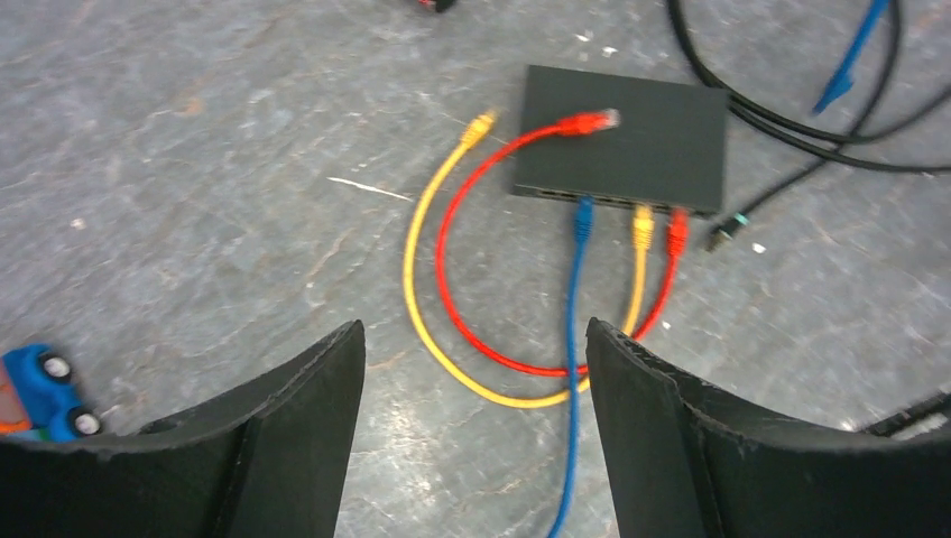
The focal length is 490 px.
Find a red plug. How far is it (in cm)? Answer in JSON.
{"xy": [575, 126], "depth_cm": 35.6}
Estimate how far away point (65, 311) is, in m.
0.368
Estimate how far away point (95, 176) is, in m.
0.386
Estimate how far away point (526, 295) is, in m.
0.372
